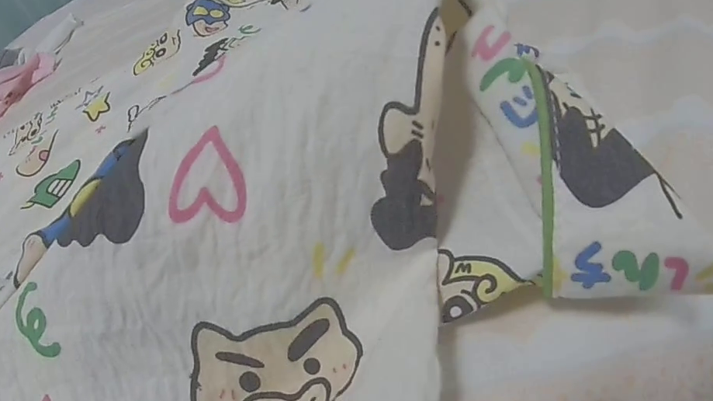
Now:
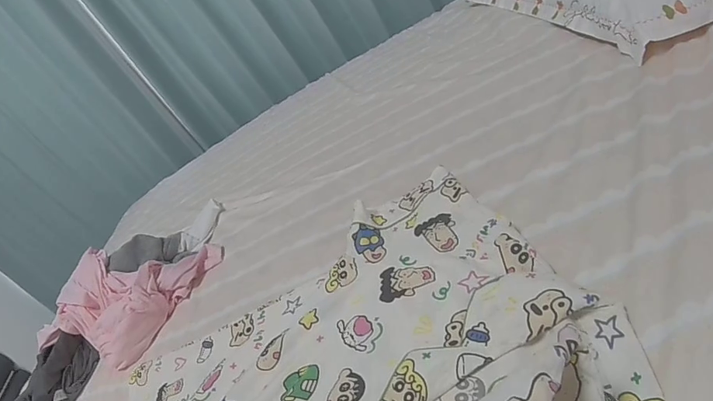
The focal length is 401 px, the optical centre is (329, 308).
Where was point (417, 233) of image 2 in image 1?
[275, 2]
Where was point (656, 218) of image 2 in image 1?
[632, 12]
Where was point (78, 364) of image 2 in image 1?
out of view
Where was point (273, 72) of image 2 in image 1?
out of view
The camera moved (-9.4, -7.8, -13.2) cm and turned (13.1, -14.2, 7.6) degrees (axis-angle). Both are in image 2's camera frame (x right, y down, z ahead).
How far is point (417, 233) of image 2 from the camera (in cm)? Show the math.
Match in image 1: (275, 2)
Lens distortion: too large to triangulate
Depth ~ 43.5 cm
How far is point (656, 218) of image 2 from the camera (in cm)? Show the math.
Match in image 1: (632, 12)
Lens distortion: too large to triangulate
Depth ~ 28.5 cm
